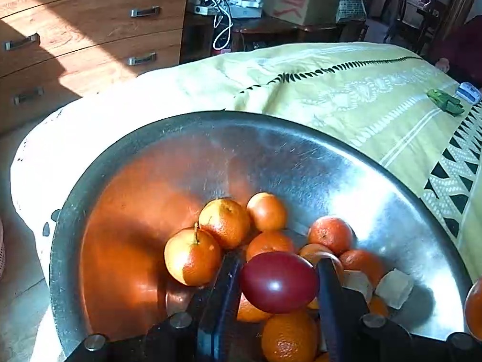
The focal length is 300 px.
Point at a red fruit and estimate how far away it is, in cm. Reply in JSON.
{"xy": [278, 282], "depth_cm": 9.4}
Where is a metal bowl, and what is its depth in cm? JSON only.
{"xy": [330, 169], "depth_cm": 27.8}
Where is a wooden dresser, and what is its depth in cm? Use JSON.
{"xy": [76, 15], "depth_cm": 59.2}
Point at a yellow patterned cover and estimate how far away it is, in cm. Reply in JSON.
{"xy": [378, 96], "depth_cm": 57.4}
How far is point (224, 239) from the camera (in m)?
0.218
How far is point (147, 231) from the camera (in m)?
0.190
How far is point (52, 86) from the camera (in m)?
0.667
